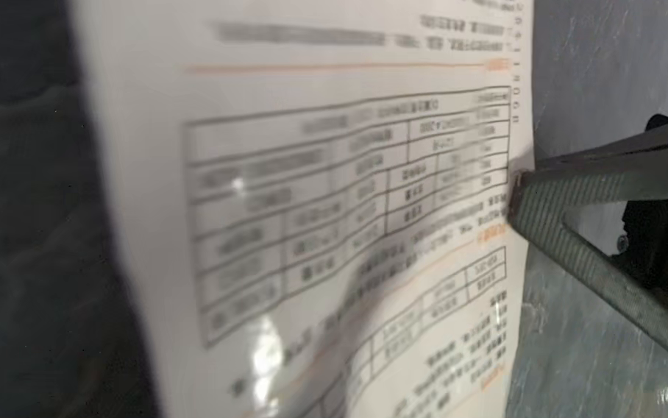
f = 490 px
What is the distance between the camera and the surface at <311, 354>, in inches? Round it. 4 inches.
Checking: how far is the surface at <311, 354> from the surface at <42, 174>, in inches? Round it. 2 inches.
In three-dimensional space, how far apart are the surface at <405, 351> and the surface at <580, 414>, in inches? Round it. 5 inches.
how far away is the surface at <580, 414> from the camera in this shot
Use inches. Round it. 8 inches.
Need the farther of the surface at <405, 351> and the surface at <241, 29> from the camera. The surface at <405, 351>.
